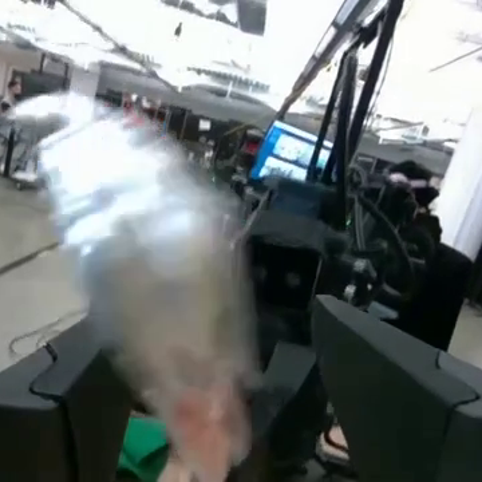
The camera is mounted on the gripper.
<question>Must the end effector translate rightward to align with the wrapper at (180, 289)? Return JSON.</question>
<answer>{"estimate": false}</answer>
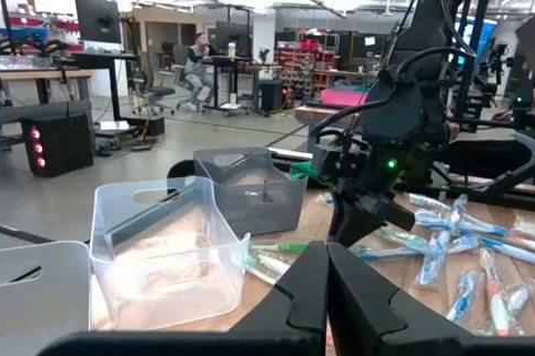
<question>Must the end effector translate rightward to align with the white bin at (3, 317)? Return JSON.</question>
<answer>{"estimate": false}</answer>
